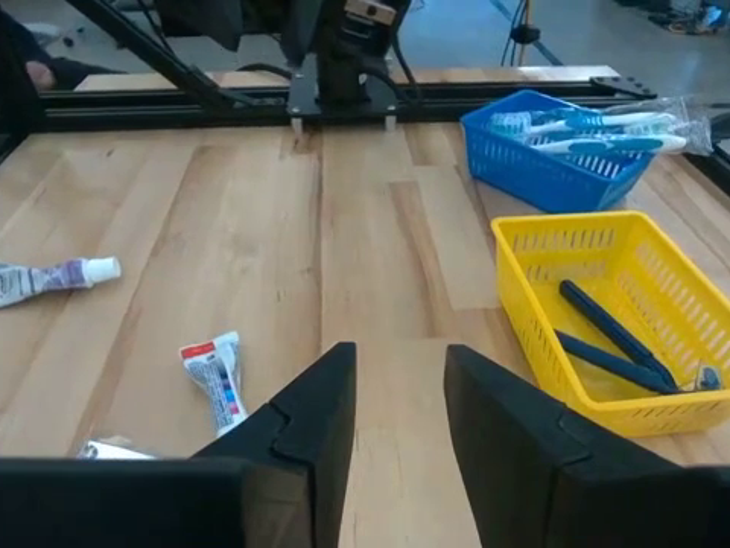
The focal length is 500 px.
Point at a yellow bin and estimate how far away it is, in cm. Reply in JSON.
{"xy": [606, 250], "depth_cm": 35.6}
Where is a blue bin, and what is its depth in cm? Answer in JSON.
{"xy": [572, 183], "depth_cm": 40.7}
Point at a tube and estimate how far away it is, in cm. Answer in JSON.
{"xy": [5, 283], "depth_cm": 34.3}
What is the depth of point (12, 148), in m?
0.528
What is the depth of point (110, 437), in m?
0.273
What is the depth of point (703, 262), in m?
0.393
